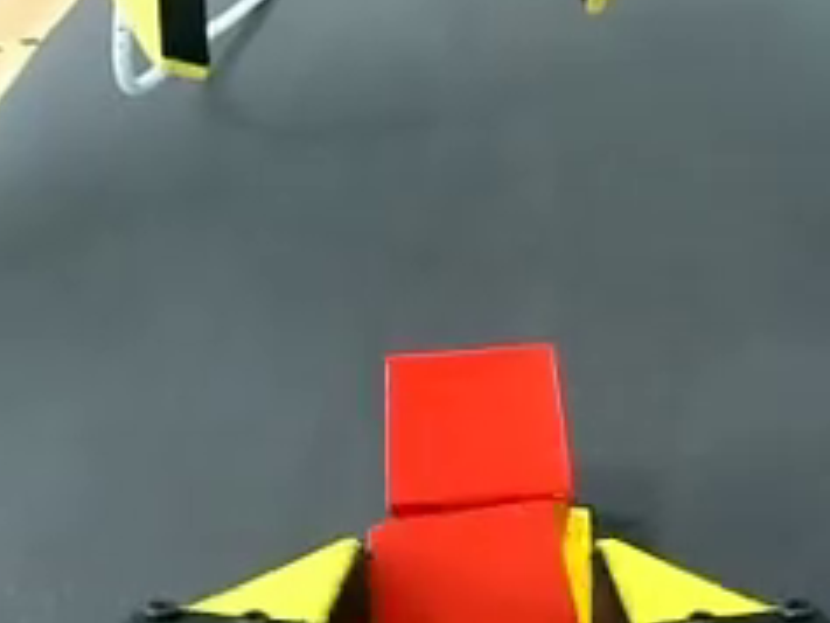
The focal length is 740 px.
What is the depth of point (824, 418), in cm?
24.9
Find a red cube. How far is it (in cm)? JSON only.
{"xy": [471, 414], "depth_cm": 12.5}
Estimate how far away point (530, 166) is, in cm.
33.3
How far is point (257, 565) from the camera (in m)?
0.222
